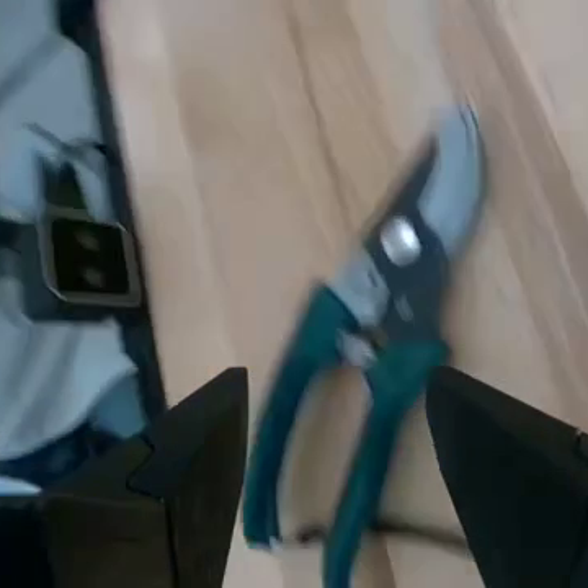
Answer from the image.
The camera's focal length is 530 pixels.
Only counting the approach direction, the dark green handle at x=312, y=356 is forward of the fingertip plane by 6.6 cm.
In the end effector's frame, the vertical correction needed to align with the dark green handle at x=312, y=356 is 2.6 cm down.
